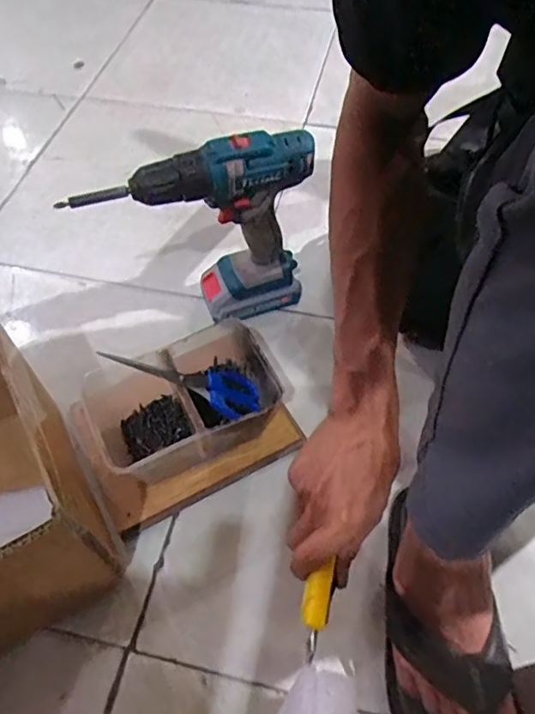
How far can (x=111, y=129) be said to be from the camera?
0.905 metres

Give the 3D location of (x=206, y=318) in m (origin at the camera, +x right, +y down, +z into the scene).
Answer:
(-0.077, -0.048, 0.696)

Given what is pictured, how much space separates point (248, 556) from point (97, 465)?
0.574 feet

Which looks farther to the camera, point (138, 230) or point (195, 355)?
point (138, 230)

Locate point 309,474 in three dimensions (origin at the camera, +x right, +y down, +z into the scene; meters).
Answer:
(0.031, 0.087, 0.410)

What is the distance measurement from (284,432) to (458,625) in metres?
0.239

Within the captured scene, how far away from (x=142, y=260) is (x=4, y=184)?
0.340 meters

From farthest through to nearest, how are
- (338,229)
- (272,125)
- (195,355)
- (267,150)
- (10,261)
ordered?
(272,125) > (10,261) > (195,355) > (267,150) > (338,229)

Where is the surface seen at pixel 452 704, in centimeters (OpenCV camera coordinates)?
(13.8, 25.9, 41.2)

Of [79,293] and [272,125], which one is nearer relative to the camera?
[79,293]

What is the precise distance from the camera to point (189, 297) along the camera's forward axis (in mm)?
706

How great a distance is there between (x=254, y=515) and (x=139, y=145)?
643mm

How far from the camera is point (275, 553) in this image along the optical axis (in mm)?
516

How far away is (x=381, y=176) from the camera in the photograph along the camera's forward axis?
1.330 feet

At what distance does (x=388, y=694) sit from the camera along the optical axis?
0.446 m

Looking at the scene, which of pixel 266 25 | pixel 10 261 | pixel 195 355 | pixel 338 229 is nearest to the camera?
pixel 338 229

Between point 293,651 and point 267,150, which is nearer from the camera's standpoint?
point 293,651

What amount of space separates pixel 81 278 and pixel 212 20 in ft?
2.203

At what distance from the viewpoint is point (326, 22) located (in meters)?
1.061

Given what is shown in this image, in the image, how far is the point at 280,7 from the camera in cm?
112.3

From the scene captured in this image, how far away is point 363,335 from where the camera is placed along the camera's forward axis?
1.382 ft

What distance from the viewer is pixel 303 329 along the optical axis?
66.1cm

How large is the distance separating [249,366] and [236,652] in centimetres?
26.6
